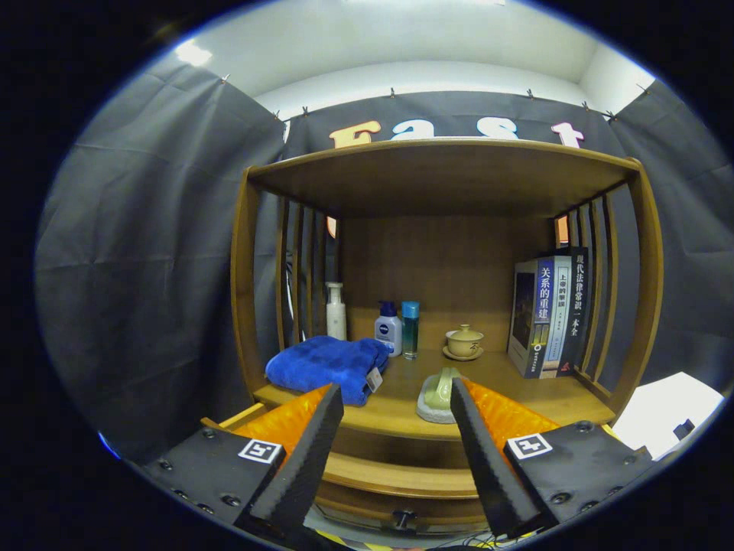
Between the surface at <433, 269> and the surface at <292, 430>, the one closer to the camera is the surface at <292, 430>.
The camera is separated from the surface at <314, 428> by 88 millimeters.
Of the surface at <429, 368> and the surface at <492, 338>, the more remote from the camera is the surface at <492, 338>.
